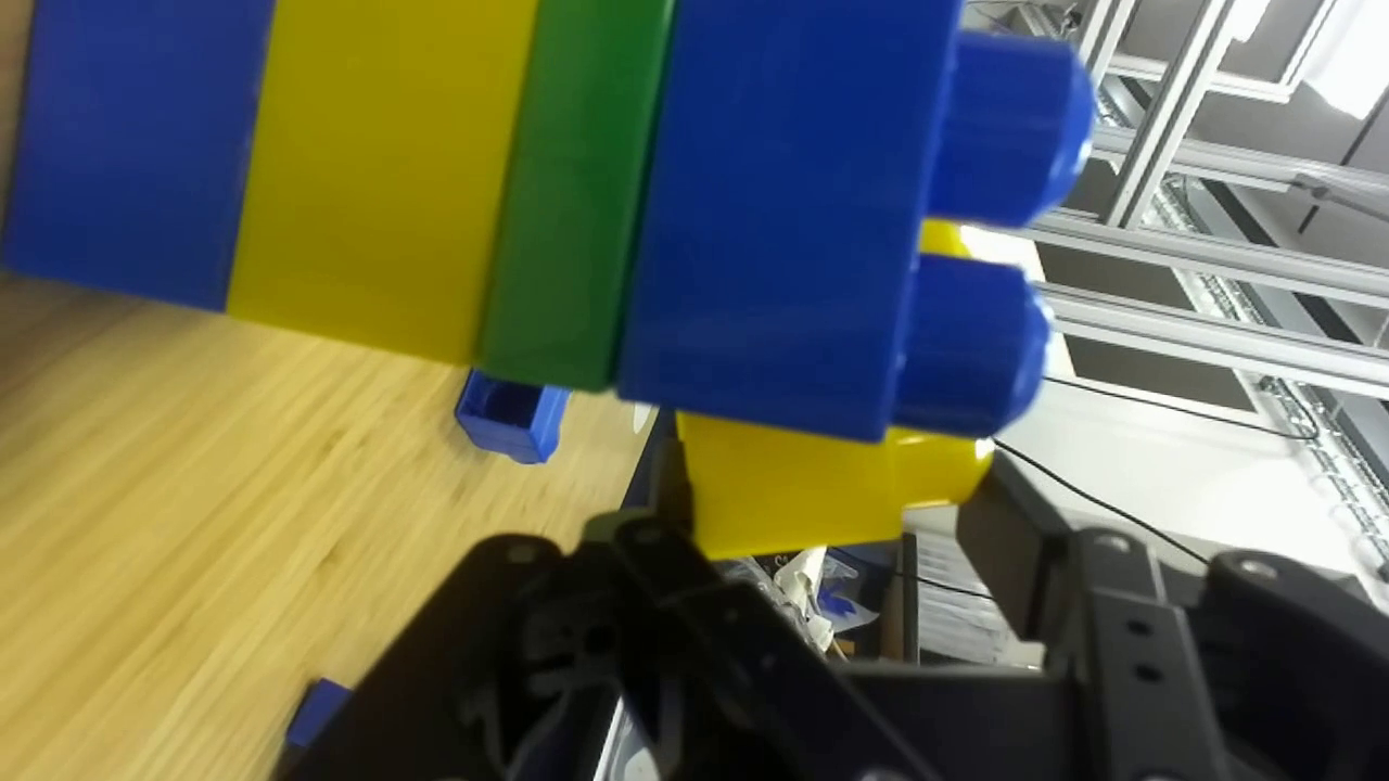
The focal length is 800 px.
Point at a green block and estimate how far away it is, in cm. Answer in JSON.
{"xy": [586, 117], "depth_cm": 10.5}
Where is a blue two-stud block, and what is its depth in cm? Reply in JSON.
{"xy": [793, 332], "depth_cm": 10.6}
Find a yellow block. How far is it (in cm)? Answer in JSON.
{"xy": [393, 74], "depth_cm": 10.9}
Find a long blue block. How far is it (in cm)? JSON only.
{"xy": [142, 82], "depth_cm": 11.5}
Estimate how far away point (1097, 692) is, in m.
0.08
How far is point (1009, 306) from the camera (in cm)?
10.8
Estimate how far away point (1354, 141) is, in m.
2.05
